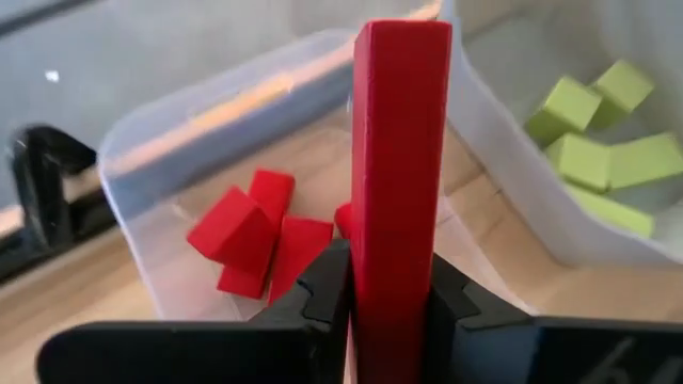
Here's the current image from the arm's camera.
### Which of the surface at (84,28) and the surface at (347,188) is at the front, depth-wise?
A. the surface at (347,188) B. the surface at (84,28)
A.

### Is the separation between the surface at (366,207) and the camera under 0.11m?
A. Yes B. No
A.

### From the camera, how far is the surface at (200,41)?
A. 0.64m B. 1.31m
B.

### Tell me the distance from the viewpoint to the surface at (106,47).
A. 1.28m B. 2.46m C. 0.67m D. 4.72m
A.

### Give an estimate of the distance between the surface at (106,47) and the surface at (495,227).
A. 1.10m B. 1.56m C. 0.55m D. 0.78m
B.

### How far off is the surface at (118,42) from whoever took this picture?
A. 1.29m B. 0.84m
A.

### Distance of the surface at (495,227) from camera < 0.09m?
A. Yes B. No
B.

